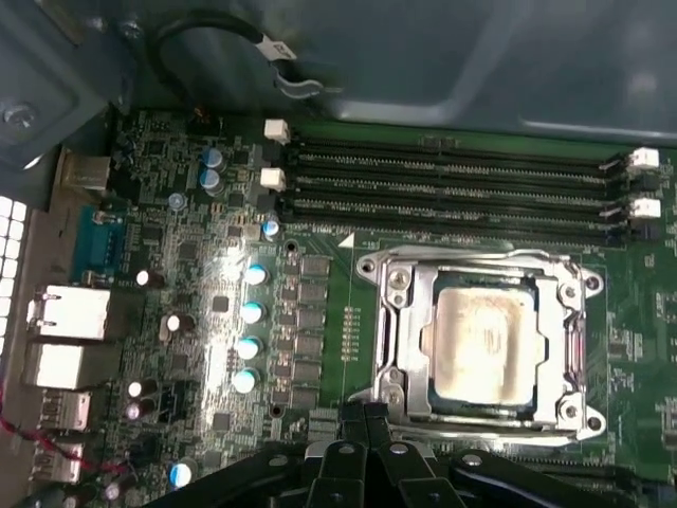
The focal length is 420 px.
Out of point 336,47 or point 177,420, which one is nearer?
point 336,47

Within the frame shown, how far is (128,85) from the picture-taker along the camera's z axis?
144mm

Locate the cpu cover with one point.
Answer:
[566, 339]

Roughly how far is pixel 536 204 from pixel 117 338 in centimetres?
17.5

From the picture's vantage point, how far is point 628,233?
0.164m

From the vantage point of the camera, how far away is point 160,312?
170mm

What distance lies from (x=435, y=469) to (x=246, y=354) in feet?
0.267

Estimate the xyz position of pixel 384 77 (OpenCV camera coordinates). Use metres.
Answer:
(0.018, -0.068, 0.158)

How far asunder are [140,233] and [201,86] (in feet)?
0.213

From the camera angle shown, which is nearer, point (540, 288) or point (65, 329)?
point (65, 329)

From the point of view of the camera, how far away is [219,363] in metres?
0.168

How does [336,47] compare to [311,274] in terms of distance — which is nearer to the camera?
[336,47]

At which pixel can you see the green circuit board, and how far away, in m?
(170, 307), 0.171 m

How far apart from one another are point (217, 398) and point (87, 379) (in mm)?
47

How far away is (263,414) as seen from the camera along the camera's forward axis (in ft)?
0.543

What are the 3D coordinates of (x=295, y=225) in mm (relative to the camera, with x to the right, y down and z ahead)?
(-17, -14, 176)

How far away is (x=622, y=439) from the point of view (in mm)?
166

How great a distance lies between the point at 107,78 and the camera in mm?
131

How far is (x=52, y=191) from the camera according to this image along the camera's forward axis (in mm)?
147
